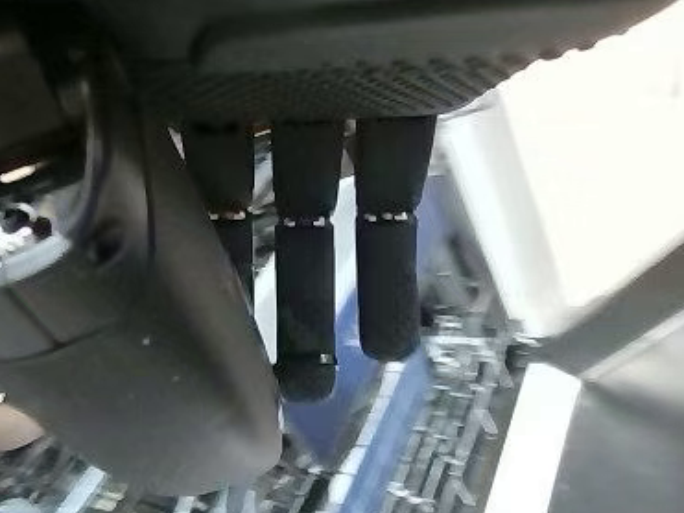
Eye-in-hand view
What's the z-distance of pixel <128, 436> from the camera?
8.0cm.

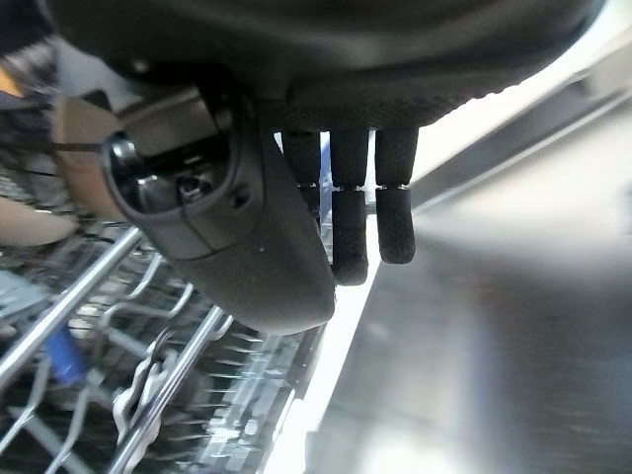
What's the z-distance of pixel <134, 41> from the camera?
3.9cm.

